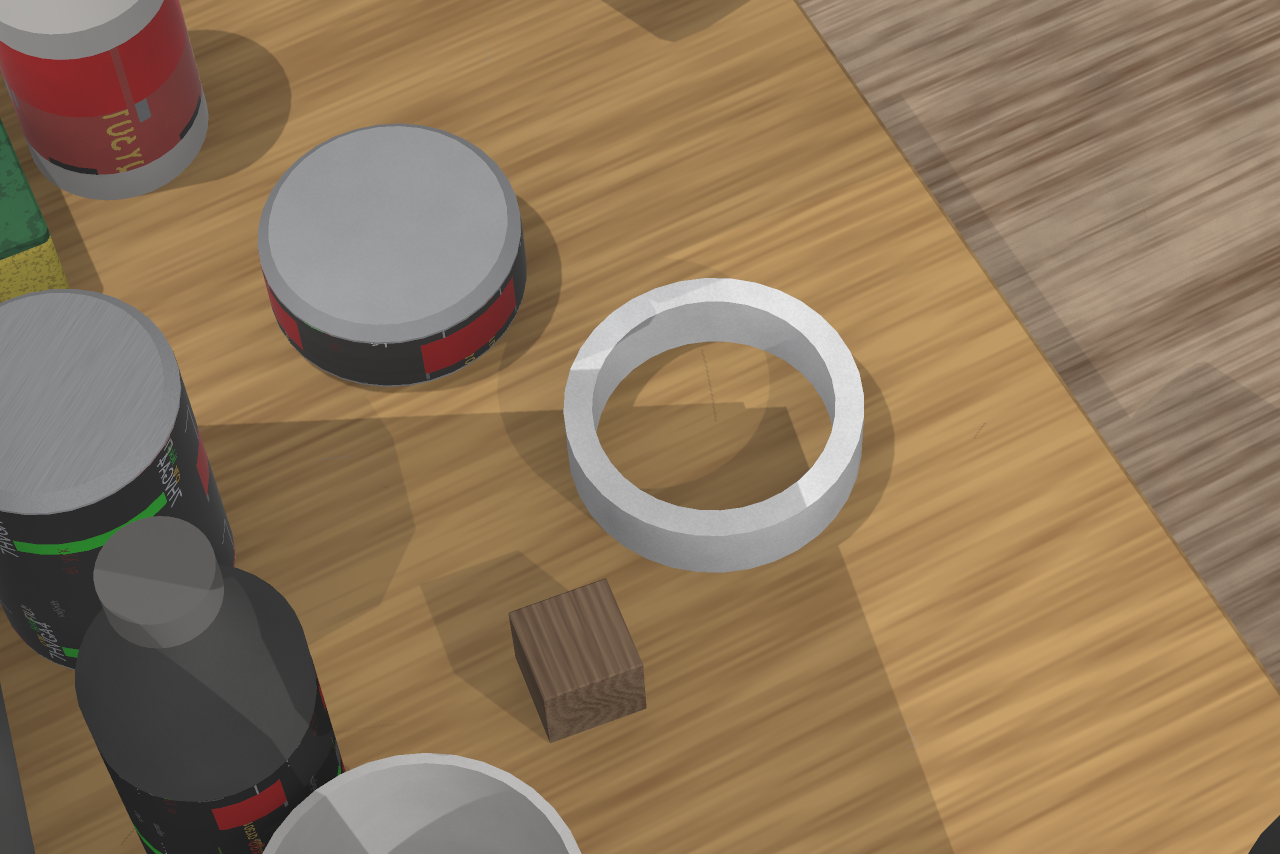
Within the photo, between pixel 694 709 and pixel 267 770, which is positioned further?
pixel 694 709

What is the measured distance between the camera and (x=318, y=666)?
905 millimetres

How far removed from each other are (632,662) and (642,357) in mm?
126

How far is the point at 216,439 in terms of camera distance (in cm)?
94.7

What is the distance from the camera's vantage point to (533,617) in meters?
0.876

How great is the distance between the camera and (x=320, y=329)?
0.930 meters

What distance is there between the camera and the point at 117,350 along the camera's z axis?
835 mm

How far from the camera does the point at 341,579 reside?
36.21 inches

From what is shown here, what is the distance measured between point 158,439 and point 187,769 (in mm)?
111

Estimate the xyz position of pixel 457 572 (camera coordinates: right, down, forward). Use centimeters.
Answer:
(-5.7, 4.5, 92.0)

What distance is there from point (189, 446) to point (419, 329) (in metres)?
0.107

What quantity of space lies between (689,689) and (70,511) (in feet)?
0.653

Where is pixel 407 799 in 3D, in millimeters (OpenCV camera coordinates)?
(-64, 103, 812)

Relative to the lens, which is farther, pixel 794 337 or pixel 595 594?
pixel 794 337

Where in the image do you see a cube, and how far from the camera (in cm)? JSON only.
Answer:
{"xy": [578, 660], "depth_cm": 86.8}

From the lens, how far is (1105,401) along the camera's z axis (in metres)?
1.931

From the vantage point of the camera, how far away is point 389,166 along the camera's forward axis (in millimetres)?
956

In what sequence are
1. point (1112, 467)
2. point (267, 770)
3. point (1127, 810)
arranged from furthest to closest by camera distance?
point (1112, 467)
point (1127, 810)
point (267, 770)
